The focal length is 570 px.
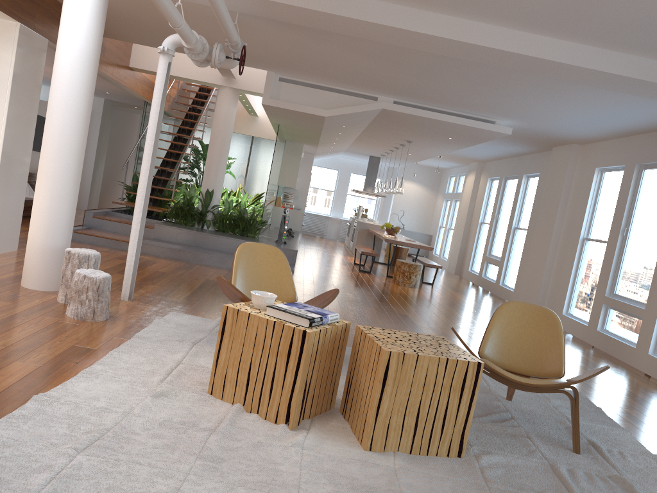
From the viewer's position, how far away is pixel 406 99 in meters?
7.67

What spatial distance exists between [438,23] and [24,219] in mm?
7112

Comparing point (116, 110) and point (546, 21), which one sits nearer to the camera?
point (546, 21)

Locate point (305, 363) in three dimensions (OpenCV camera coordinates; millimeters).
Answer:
(-118, 588, 2856)

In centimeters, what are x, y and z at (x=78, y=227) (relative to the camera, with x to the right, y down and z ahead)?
(-344, -26, 784)

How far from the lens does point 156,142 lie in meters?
4.87

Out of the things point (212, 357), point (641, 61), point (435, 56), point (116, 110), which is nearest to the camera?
point (212, 357)

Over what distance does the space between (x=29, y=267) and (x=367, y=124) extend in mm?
6108

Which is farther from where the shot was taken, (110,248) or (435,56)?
(110,248)

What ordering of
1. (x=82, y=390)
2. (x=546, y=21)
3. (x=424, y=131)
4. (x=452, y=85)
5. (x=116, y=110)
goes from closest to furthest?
(x=82, y=390), (x=546, y=21), (x=452, y=85), (x=424, y=131), (x=116, y=110)

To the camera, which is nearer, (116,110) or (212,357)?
(212,357)

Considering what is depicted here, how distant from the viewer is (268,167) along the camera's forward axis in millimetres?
13123

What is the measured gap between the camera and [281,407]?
290cm

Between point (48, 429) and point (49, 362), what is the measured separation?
852 mm

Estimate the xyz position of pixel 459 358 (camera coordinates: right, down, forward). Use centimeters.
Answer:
(66, 57, 289)

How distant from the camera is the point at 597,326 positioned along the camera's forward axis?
23.7 ft

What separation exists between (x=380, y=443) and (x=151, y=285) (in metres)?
3.60

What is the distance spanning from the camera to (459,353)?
3006 mm

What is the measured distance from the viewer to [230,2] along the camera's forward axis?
4.73 meters

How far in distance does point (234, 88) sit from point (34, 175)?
555cm

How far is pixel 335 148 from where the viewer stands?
13712mm

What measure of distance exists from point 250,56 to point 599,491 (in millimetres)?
5880

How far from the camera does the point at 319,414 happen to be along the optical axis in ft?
10.3
